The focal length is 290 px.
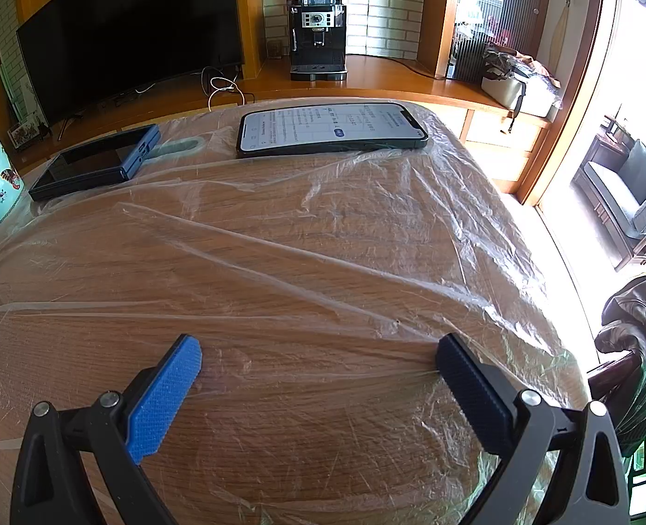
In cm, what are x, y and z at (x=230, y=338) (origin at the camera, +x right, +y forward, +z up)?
(-3.9, 11.5, -3.3)

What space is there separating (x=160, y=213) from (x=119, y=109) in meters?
1.38

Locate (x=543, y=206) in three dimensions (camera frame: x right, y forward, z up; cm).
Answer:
(126.4, 125.6, 31.7)

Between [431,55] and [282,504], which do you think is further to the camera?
[431,55]

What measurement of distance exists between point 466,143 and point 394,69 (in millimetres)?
484

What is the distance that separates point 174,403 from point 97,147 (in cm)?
25.3

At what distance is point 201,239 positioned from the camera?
0.14m

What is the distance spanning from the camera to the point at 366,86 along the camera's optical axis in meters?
0.93

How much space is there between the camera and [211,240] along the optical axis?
0.14 meters

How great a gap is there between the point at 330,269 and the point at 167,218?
10.5 cm

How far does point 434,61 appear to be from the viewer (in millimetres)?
1026

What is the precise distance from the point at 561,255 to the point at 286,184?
60.80 inches

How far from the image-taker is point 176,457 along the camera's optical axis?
8.4 centimetres

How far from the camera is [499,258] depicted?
13.8 centimetres

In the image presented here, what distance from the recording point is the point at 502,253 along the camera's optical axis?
0.14 m

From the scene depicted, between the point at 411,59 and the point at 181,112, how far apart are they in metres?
1.21

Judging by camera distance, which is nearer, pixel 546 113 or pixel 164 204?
pixel 164 204

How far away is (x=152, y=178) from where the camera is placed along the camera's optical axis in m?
0.18

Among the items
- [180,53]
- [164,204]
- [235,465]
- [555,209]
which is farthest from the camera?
[555,209]

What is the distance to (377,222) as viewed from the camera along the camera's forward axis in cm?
15.2

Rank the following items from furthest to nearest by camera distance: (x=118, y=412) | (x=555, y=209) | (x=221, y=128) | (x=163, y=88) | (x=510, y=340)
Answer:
(x=555, y=209) > (x=163, y=88) > (x=221, y=128) > (x=510, y=340) > (x=118, y=412)

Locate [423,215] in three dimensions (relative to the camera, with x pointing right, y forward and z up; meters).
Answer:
(0.057, 0.155, 0.027)

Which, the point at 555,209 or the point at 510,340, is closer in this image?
the point at 510,340
